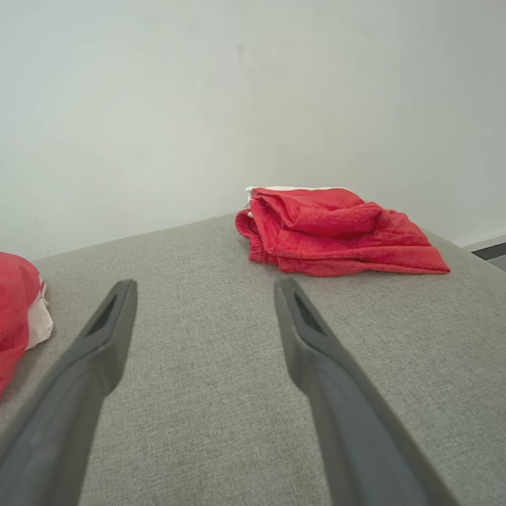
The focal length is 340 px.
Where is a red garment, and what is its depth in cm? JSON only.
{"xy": [318, 232], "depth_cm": 29.5}
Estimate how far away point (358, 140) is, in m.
0.624
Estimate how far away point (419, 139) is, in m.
0.643
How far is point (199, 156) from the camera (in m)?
0.583
